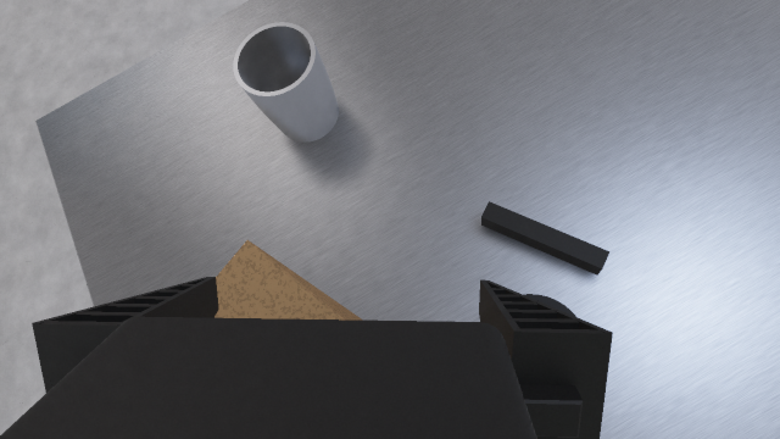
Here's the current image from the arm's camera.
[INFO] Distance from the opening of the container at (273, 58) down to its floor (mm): 74
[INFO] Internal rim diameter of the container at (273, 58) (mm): 56
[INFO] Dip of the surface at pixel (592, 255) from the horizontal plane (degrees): 1
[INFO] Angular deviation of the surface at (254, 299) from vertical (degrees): 90
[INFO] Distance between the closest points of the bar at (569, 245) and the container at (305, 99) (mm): 148
